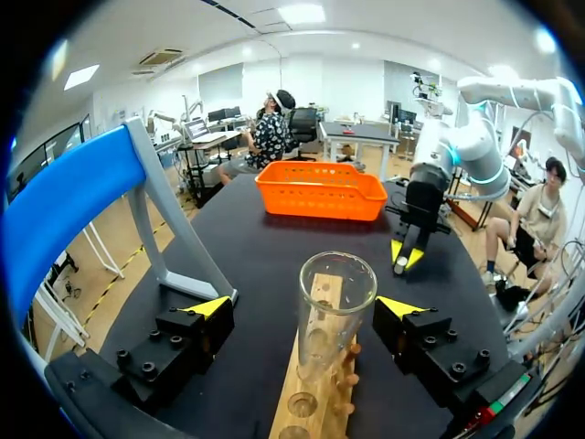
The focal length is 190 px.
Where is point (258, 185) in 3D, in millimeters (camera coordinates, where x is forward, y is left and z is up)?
(406, 95, 94)

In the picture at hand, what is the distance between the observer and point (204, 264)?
219mm

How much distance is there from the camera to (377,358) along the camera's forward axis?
19.0 cm

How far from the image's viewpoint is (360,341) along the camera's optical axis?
0.21 metres

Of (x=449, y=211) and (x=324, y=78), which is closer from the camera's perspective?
(x=449, y=211)

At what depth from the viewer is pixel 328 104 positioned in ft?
13.69

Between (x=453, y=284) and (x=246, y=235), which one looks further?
(x=246, y=235)

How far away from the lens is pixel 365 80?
3619 millimetres

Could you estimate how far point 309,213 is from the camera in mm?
442

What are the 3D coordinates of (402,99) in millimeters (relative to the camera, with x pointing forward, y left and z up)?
(3724, -2627, 3386)

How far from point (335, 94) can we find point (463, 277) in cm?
510.1

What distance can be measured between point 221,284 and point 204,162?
274.3 centimetres

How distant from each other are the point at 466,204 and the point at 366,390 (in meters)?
3.13

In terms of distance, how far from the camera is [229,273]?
0.31 metres

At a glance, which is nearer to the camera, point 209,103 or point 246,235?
point 246,235

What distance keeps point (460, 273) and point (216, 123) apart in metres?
5.94

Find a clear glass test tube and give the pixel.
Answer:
[335, 311]

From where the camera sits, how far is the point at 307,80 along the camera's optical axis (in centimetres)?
384.9
